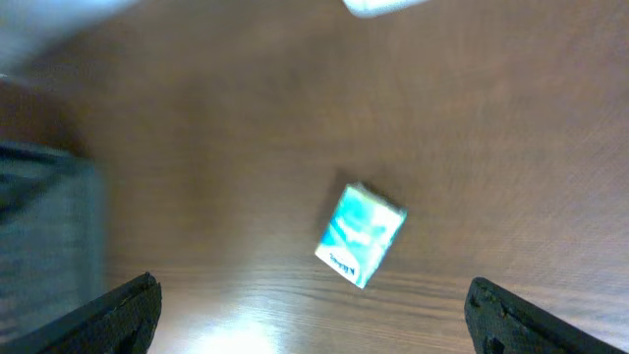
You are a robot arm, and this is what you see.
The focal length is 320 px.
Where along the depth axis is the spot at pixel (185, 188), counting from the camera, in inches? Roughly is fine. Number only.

16

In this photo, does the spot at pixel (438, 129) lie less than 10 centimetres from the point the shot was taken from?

no

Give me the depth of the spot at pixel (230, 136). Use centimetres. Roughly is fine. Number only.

37

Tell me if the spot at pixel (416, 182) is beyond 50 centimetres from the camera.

no

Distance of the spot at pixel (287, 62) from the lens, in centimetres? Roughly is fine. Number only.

33

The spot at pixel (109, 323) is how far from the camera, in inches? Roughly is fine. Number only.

3

